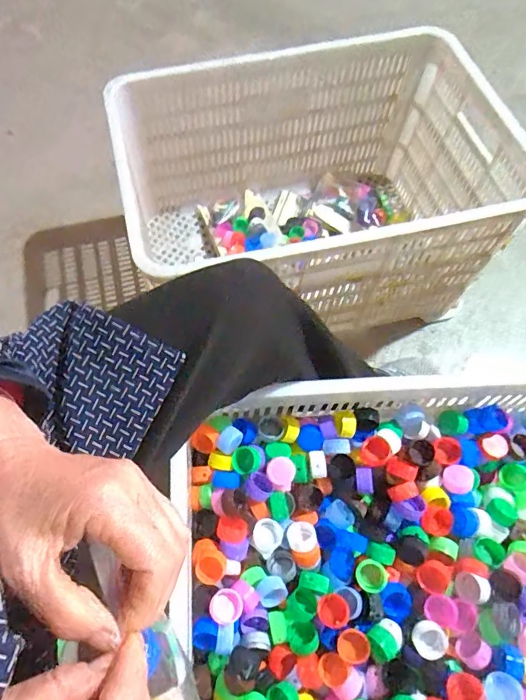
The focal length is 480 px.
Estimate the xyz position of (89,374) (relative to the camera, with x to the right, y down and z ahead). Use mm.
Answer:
(-154, 21, 409)

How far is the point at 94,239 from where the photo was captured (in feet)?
3.25

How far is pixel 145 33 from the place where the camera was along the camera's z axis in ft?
4.85

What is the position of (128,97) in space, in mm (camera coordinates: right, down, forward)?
(-225, -417, 777)

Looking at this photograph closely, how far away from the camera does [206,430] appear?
1.861ft

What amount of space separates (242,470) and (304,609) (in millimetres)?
162

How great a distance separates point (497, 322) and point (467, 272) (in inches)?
10.18

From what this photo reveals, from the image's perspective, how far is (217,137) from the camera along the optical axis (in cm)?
90.0

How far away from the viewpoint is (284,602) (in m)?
0.53

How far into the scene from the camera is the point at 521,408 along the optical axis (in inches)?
24.76

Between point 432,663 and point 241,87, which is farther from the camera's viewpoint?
point 241,87

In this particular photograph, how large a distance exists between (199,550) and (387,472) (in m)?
0.23

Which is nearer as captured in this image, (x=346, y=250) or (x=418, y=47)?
(x=346, y=250)

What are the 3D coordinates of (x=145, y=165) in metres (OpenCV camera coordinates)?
(-0.226, -0.350, 0.894)

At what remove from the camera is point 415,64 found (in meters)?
0.87

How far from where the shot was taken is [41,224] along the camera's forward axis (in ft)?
3.46

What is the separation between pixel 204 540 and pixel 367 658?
20.8cm

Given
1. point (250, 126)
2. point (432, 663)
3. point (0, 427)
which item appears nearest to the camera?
point (0, 427)

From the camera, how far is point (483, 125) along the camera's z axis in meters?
0.83

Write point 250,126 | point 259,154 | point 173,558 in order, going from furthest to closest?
1. point 259,154
2. point 250,126
3. point 173,558

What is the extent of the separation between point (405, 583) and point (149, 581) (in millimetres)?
425

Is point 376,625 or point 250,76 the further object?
point 250,76

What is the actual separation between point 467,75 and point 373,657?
0.88m
